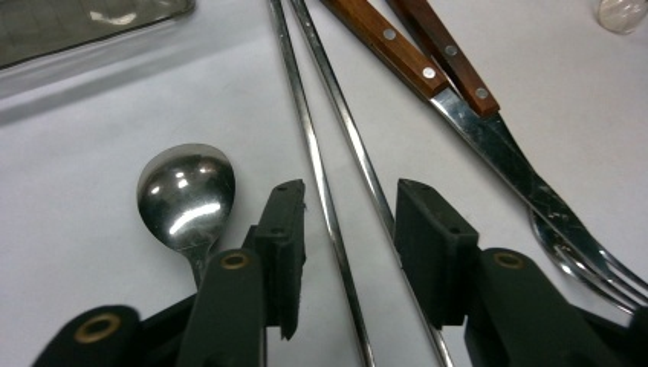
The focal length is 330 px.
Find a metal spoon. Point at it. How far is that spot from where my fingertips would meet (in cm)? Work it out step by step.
Where the fingertips would meet: pixel (352, 206), depth ≈ 11.4 cm
Metal spoon: pixel (185, 196), depth ≈ 12.4 cm
Ahead = object depth − fingertip depth = 12.4 − 11.4 = 1.0 cm
Right of the fingertips ≈ -6.1 cm
Down from the fingertips ≈ -0.3 cm
Distance = √(ahead² + right² + down²) = √(1.0² + (-6.1)² + (-0.3)²) = 6.2 cm
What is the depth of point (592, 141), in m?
0.169
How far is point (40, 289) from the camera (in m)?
0.119
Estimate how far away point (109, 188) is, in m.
0.133
